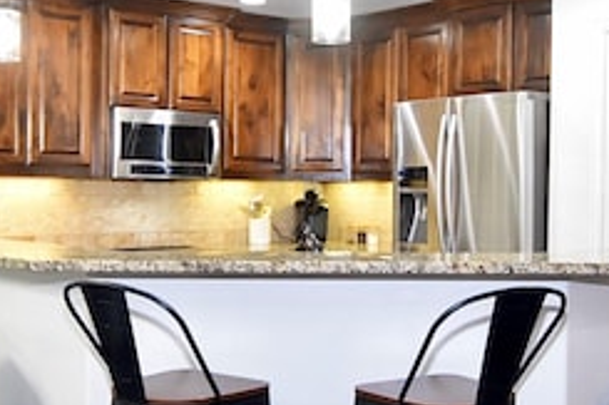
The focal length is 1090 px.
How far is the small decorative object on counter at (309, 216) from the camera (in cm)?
706.2
